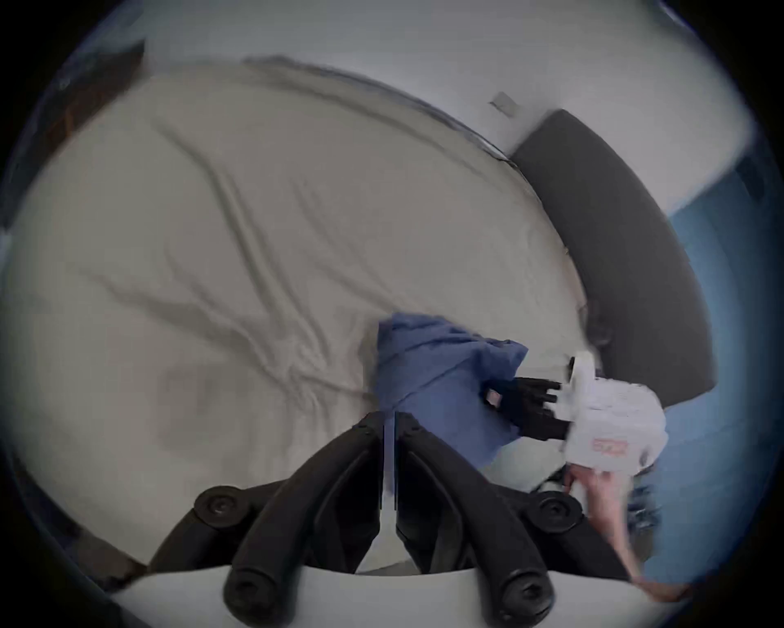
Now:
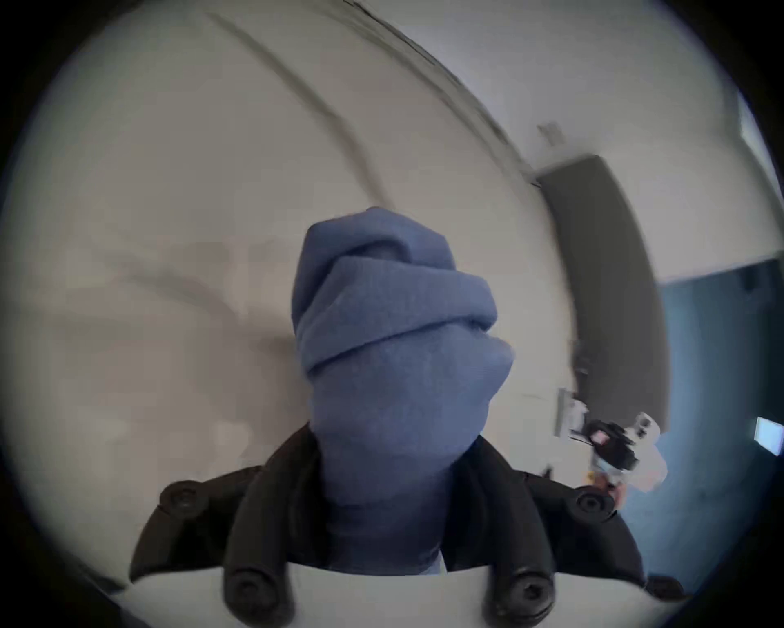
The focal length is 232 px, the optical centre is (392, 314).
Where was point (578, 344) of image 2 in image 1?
[588, 311]
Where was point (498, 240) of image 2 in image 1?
[412, 195]
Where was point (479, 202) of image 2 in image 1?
[383, 165]
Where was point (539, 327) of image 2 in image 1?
[507, 286]
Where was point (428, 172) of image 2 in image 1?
[303, 152]
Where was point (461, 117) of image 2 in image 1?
[379, 107]
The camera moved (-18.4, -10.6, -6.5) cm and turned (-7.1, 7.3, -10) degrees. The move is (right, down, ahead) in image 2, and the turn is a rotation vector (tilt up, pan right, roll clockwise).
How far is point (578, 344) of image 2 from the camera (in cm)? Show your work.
Same point in image 1: (588, 311)
Lens distortion: too large to triangulate
Depth by eye: about 77.0 cm
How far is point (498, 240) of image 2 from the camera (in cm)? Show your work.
Same point in image 1: (412, 195)
Lens distortion: too large to triangulate
Depth by eye: about 42.5 cm
